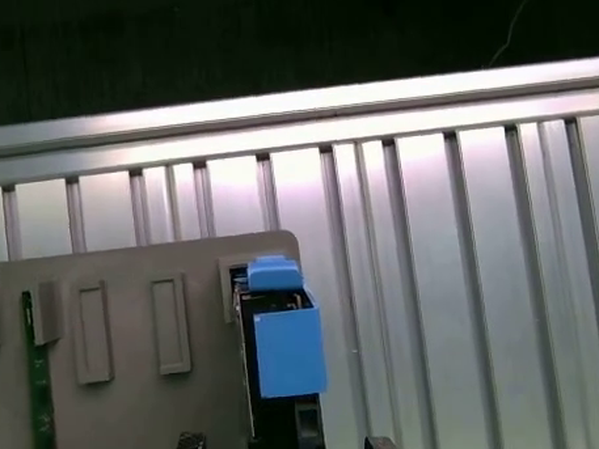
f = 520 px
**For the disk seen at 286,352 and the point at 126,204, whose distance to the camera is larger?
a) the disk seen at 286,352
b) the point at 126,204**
b

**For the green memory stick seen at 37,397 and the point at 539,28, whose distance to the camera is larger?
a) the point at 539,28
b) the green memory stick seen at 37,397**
a

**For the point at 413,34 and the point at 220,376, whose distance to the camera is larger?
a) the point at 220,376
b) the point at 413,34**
b

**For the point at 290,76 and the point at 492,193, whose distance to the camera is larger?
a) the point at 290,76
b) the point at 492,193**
a

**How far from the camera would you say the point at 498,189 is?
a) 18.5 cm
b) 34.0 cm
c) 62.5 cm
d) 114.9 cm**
b

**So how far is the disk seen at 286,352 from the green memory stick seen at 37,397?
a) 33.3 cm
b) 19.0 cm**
b

